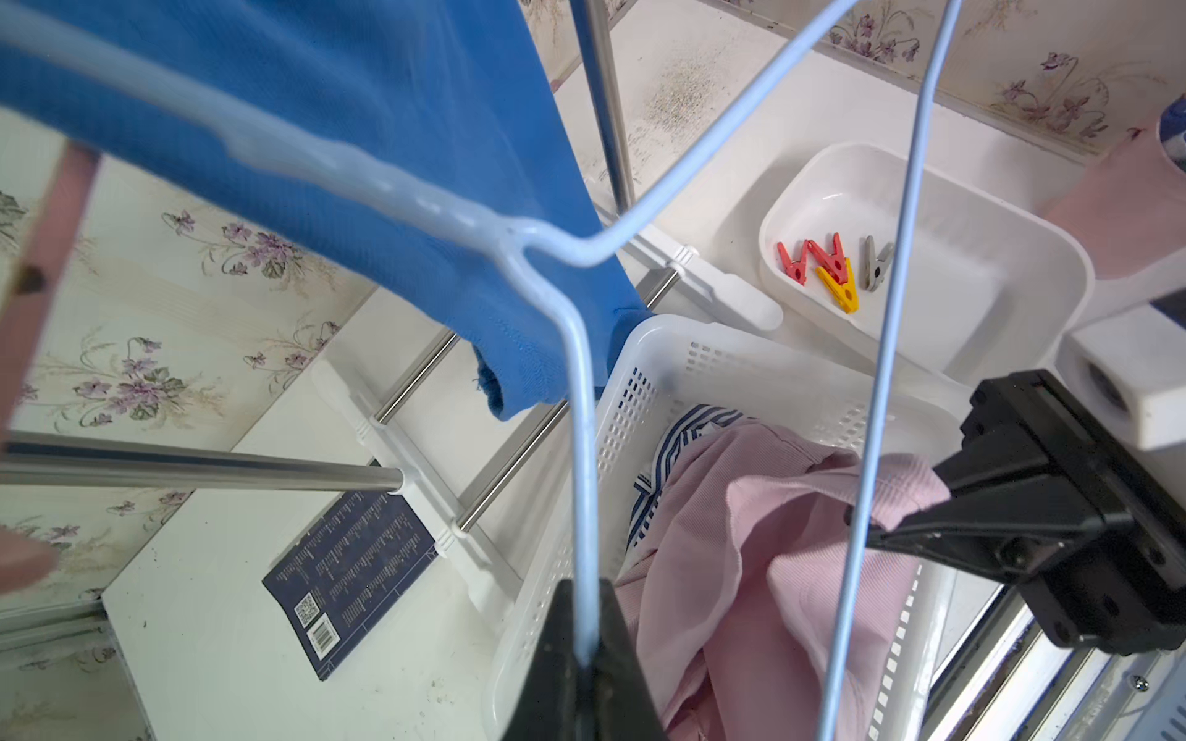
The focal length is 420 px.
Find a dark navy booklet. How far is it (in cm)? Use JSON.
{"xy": [349, 571], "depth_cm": 46.7}
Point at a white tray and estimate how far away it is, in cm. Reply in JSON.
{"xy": [1002, 270], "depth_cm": 39.4}
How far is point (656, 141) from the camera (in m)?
0.539
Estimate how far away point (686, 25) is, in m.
0.581
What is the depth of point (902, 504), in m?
0.183
